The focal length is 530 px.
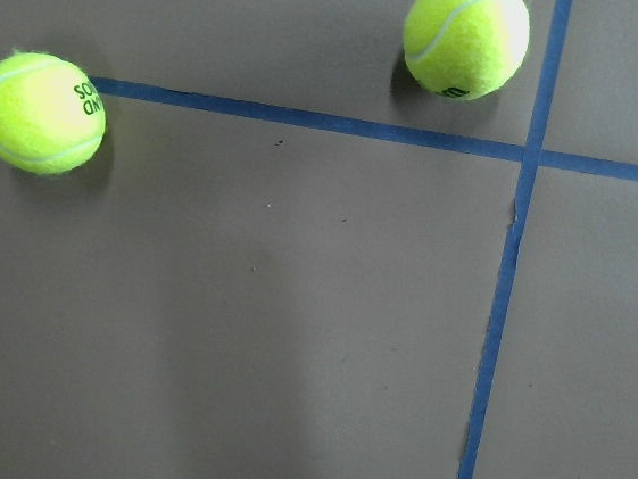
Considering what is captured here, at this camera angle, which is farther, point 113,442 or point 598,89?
point 113,442

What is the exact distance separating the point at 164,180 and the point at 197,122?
4.4 centimetres

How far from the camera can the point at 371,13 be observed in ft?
1.08

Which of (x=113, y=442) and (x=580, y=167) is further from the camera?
(x=113, y=442)

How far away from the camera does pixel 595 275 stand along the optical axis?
0.34 metres

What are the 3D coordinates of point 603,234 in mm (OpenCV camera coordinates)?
(181, -3, 334)

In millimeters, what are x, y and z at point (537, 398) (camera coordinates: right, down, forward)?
(143, 105, 345)

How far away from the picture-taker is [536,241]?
0.34m

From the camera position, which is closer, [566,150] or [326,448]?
[566,150]

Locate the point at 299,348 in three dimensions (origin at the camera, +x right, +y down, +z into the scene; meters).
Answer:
(-0.013, 0.073, 0.350)

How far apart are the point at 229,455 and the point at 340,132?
23.0cm

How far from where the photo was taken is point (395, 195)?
1.109 feet

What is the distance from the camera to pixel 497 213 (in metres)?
0.34

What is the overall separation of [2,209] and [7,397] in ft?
0.43

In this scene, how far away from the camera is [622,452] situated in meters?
0.35

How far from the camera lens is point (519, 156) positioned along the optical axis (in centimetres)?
33.2

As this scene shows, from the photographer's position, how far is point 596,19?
32.2cm

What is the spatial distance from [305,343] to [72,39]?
24.9 cm

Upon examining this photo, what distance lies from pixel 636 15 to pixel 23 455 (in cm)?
49.6

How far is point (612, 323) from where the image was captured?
1.112 ft

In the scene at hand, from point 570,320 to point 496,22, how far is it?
0.19 meters
